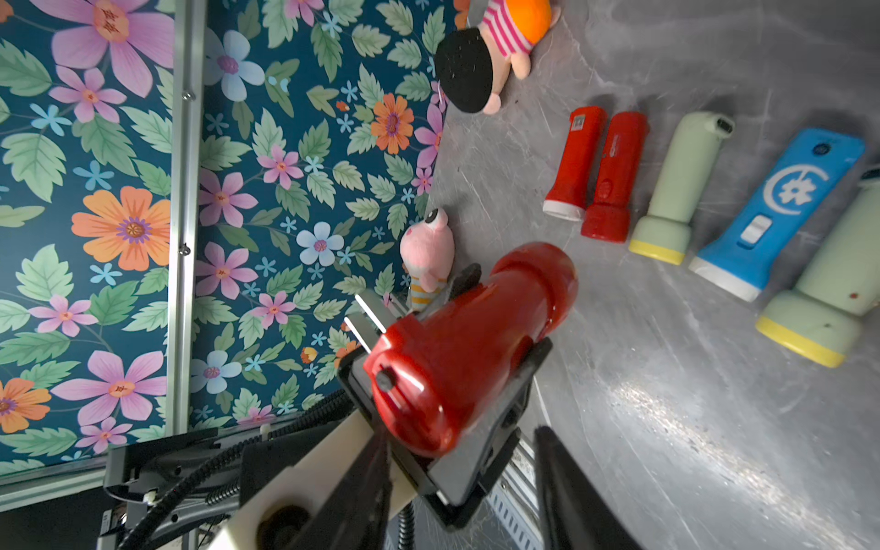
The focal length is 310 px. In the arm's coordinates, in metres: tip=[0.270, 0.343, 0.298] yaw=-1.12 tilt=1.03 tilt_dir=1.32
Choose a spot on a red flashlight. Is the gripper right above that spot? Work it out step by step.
Red flashlight: at (606, 224)
Where the gripper would land: (455, 443)
Error right in the image ≈ -0.066 m (as if seen from straight overhead; perspective puts the point's pixel right of the landing spot)
Error up in the image ≈ 0.118 m
Image right, in the arm's axes = (cos(yaw), sin(yaw)) = (cos(-1.12), sin(-1.12)) = (0.436, -0.900)
Image up, in the arm's axes = (-sin(yaw), cos(yaw)) = (0.900, 0.436)
Move = error right * image right + error up * image up = -0.066 * (0.436, -0.900) + 0.118 * (0.900, 0.436) = (0.077, 0.111) m
Goal = tip + move = (0.270, 0.343) + (0.077, 0.111) = (0.347, 0.454) m
Distance to move = sqrt(0.077^2 + 0.111^2) = 0.135 m
Lined up (within 0.02 m)? 0.135 >= 0.02, so no
